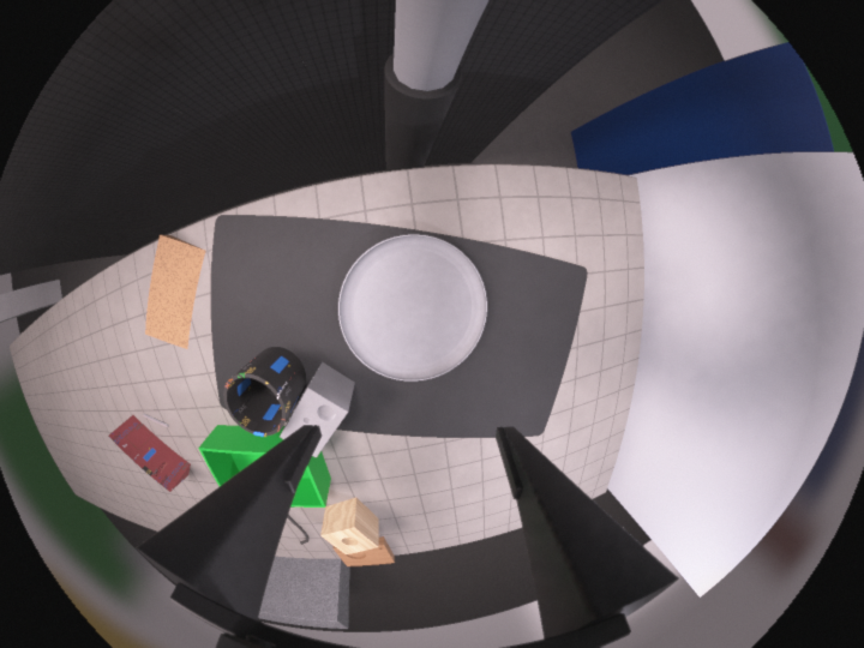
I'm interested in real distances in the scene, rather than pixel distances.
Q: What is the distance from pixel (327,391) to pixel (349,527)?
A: approximately 9.0 inches
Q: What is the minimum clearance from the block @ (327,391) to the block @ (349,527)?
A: approximately 5.8 inches
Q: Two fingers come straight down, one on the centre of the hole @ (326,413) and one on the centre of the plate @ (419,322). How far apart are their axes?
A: approximately 5.1 inches
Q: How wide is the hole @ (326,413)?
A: approximately 0.7 inches
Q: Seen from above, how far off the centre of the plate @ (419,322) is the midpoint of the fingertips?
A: approximately 0.8 inches
